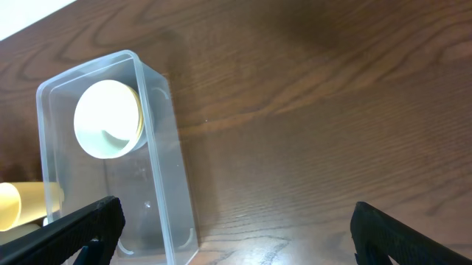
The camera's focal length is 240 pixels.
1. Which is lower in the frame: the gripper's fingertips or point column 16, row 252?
point column 16, row 252
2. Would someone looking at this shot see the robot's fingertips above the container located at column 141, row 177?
no
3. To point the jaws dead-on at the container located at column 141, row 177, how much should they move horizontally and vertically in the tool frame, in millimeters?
159 left; 169 down
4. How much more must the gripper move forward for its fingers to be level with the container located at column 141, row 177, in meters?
0.266
